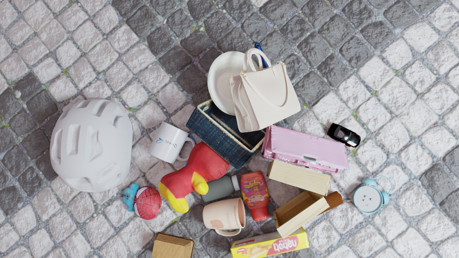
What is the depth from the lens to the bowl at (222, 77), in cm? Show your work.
Edge pixels: (233, 51), (223, 112)
Physical span across the view ≈ 17.2 cm
Apparent span = √((233 - 223)² + (112 - 51)²) = 62 px
Focal length ≈ 330 px
Depth = focal length × physical span / apparent span = 330 × 17.2 / 62 = 91.5 cm
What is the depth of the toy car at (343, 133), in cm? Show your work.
Edge pixels: (328, 128), (359, 143)
Physical span across the view ≈ 9.5 cm
Apparent span = √((359 - 328)² + (143 - 128)²) = 34 px
Depth = focal length × physical span / apparent span = 330 × 9.5 / 34 = 92.2 cm
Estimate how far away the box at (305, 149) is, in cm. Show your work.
Edge pixels: (263, 141), (348, 161)
Physical span across the view ≈ 22.8 cm
Apparent span = √((348 - 263)² + (161 - 141)²) = 87 px
Depth = focal length × physical span / apparent span = 330 × 22.8 / 87 = 86.5 cm
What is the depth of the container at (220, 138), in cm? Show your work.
Edge pixels: (197, 106), (255, 152)
Physical span across the view ≈ 20.1 cm
Apparent span = √((255 - 197)² + (152 - 106)²) = 74 px
Depth = focal length × physical span / apparent span = 330 × 20.1 / 74 = 89.6 cm
